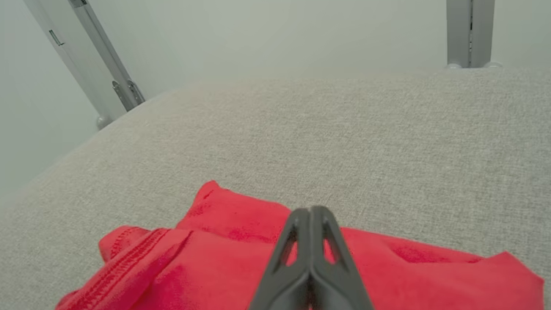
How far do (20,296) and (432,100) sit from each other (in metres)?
0.37

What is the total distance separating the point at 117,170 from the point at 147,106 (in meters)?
0.20

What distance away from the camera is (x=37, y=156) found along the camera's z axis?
2.762 ft

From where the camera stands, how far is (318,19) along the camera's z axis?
0.74 metres

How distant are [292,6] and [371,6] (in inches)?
6.59

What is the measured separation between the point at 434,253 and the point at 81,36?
1209 millimetres

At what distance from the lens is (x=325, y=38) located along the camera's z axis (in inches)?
29.99

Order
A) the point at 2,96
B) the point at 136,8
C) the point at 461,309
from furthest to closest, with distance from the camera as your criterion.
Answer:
the point at 136,8
the point at 2,96
the point at 461,309

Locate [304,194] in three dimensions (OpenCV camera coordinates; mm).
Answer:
(21, 28, 255)

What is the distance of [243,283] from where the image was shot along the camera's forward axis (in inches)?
6.01

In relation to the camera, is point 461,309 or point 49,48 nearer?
point 461,309

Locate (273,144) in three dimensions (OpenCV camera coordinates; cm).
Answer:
(-0.1, -0.9, 32.5)

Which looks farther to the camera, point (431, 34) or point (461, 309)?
point (431, 34)

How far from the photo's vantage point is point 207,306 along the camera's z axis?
144mm

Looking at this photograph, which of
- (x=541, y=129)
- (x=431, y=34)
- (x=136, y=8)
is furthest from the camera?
(x=136, y=8)

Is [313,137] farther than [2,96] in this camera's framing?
No

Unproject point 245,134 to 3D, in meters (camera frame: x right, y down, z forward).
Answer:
(-0.028, -0.019, 0.357)

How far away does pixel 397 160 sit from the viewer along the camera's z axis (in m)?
0.25

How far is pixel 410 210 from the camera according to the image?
0.693 feet

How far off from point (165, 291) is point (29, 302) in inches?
7.30

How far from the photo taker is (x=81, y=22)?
1.11 meters

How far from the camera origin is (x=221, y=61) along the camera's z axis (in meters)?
0.96

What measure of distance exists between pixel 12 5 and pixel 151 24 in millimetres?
314
